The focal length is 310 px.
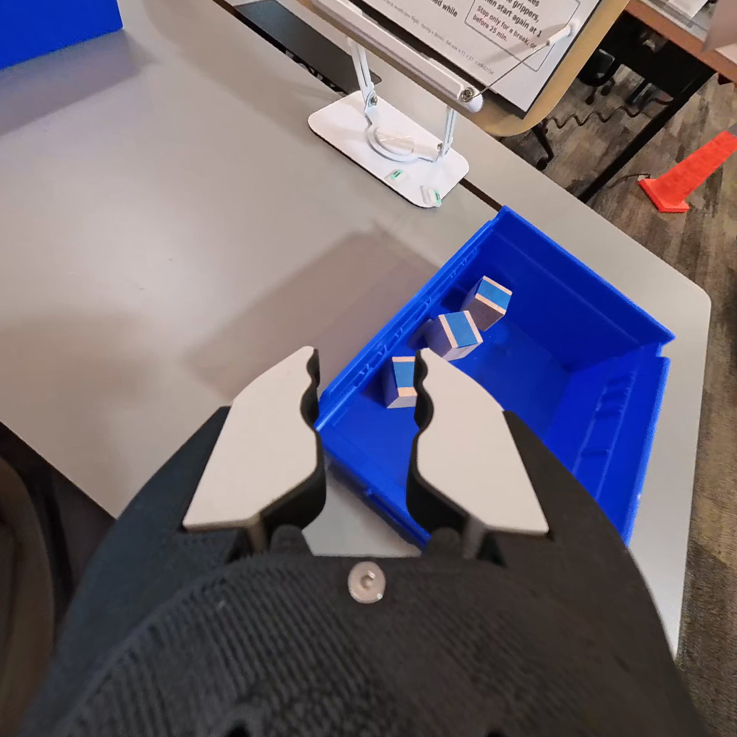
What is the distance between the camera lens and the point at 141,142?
358 mm

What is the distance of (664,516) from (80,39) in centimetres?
90.1

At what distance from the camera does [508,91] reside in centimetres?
30.2

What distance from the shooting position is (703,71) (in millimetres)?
1165

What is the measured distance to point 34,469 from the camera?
0.772 feet

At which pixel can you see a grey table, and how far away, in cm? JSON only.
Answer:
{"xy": [179, 239], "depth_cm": 32.2}

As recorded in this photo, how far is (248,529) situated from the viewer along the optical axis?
6.2cm

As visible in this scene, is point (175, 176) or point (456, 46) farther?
point (175, 176)

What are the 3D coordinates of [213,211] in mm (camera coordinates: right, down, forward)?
(-174, -176, 347)

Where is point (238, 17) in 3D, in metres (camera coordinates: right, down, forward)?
(-0.218, -0.591, 0.521)

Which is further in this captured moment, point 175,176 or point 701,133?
point 701,133

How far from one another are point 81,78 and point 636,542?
817mm

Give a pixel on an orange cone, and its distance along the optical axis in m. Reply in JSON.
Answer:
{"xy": [694, 175], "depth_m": 2.006}

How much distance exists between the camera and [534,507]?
6.7 centimetres

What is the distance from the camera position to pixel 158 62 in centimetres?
41.7

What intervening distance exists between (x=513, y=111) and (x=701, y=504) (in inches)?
67.03

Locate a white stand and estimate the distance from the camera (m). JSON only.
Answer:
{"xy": [390, 151], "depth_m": 0.458}

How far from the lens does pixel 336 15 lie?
31.5 cm

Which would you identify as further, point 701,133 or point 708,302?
point 701,133

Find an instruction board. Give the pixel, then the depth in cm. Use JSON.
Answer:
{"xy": [498, 36], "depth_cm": 28.5}

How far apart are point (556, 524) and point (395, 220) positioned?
42.3 centimetres
